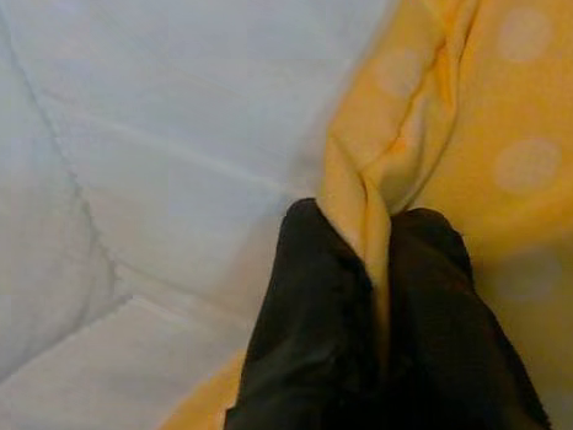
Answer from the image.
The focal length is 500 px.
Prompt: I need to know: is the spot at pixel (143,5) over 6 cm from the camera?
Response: Yes.

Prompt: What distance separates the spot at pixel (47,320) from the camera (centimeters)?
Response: Around 10.3 cm.

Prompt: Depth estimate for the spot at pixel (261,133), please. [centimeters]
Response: Around 10.4 cm.

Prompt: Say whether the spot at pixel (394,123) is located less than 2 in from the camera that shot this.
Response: No.

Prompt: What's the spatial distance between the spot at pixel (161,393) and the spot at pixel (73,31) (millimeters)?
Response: Around 79 mm.

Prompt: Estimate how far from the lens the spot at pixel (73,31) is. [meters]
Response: Around 0.112 m.

